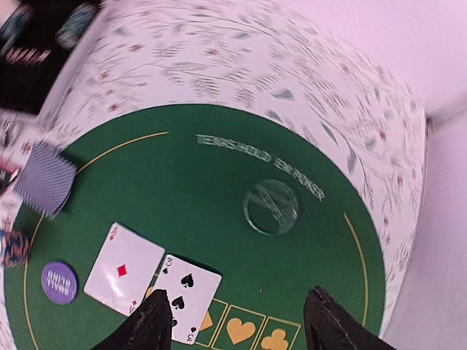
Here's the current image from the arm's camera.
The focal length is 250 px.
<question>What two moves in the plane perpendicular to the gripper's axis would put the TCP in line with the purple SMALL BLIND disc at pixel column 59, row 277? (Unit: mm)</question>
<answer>188 mm to the left, then 100 mm down.</answer>
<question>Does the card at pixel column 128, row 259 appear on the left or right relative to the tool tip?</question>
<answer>Left.</answer>
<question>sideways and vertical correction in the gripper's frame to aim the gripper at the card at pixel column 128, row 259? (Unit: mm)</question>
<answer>109 mm to the left, then 89 mm down.</answer>
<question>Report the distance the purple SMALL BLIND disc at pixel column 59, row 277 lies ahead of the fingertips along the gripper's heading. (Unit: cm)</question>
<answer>Approximately 7.7 cm.</answer>
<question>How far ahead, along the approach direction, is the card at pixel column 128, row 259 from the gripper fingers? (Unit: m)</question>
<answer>Approximately 0.108 m.</answer>
